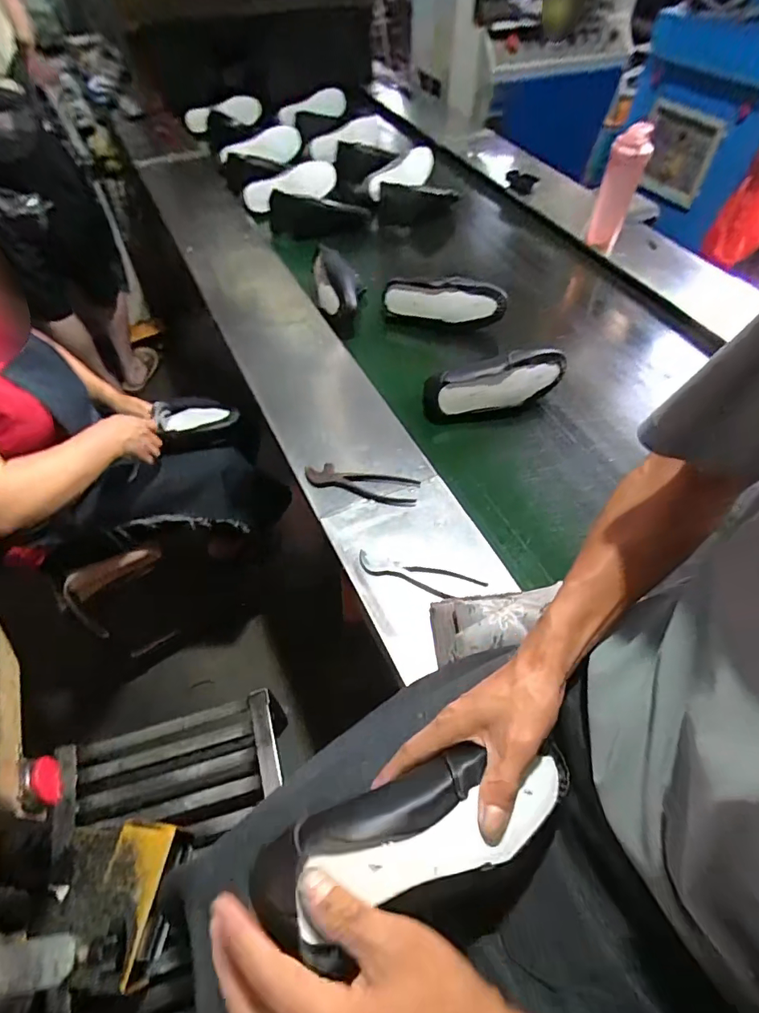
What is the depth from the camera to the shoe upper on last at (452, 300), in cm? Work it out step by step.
Edges: (381, 302), (507, 302)
True size parallel to the image plane ≈ 28.0 cm
Apparent size = 507 - 381 = 126 px
Focal length ≈ 470 px
Depth = focal length * true size / apparent size = 470 * 28.0 / 126 = 104.4 cm
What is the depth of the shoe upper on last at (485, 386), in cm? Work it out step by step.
Edges: (423, 408), (566, 365)
True size parallel to the image plane ≈ 28.9 cm
Apparent size = sqrt((566 - 423)^2 + (408 - 365)^2) = 149 px
Depth = focal length * true size / apparent size = 470 * 28.9 / 149 = 91.2 cm
